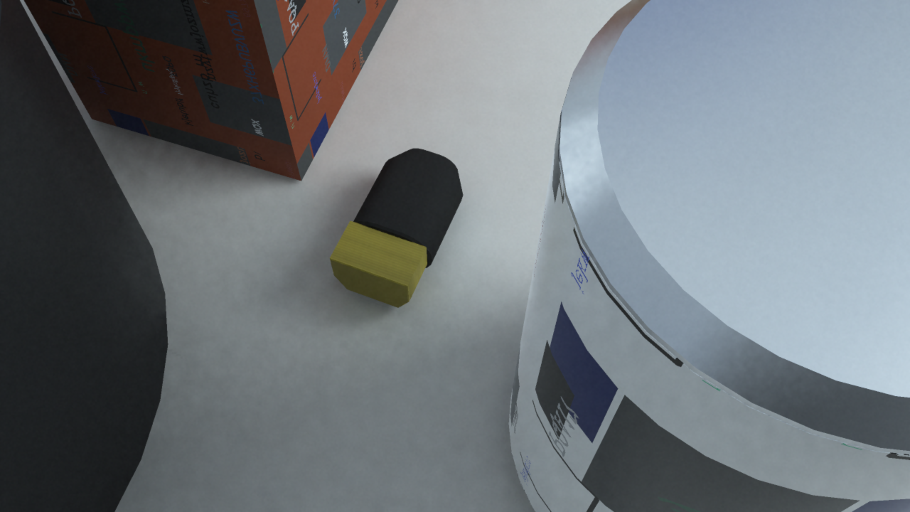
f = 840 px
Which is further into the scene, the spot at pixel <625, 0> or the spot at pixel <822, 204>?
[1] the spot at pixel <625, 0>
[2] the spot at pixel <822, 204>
1
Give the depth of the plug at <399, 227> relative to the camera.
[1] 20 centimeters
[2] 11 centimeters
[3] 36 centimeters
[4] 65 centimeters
1
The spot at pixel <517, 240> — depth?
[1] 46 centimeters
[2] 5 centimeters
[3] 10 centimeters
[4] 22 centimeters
4
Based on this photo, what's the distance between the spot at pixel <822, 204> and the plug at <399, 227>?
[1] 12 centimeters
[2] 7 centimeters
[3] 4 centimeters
1
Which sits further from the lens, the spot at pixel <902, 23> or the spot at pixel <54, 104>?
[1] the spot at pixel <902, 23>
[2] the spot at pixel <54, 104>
2
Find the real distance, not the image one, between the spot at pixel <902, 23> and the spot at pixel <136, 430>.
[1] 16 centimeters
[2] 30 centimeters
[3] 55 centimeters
1
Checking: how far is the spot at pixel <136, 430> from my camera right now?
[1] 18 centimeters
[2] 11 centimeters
1
